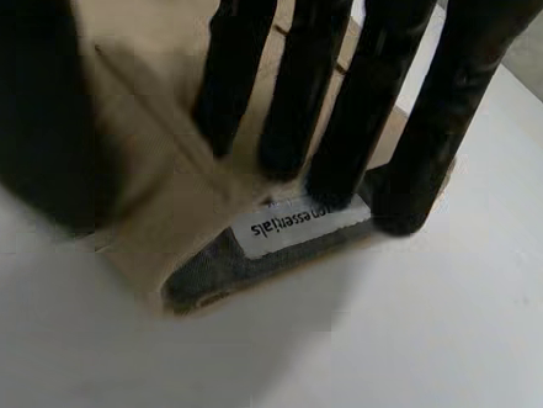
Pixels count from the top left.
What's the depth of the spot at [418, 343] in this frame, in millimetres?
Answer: 170 mm
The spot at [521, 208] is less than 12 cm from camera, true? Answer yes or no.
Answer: no
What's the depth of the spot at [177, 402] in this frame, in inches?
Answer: 4.4 in
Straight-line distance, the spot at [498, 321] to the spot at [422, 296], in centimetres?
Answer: 4.4 cm
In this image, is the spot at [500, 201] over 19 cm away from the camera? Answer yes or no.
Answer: yes
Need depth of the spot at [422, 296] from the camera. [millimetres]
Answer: 189 mm
